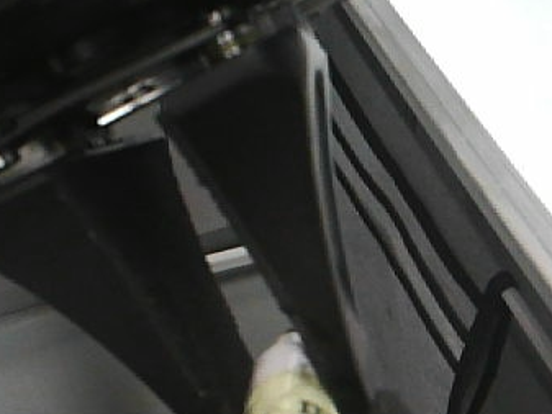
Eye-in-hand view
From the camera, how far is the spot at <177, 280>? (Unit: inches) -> 5.1
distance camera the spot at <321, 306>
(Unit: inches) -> 4.9
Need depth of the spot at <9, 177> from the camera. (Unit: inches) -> 4.7
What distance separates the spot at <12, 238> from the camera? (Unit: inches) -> 4.8
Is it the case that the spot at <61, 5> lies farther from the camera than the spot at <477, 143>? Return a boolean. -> false
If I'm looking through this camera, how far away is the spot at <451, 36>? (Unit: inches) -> 16.8
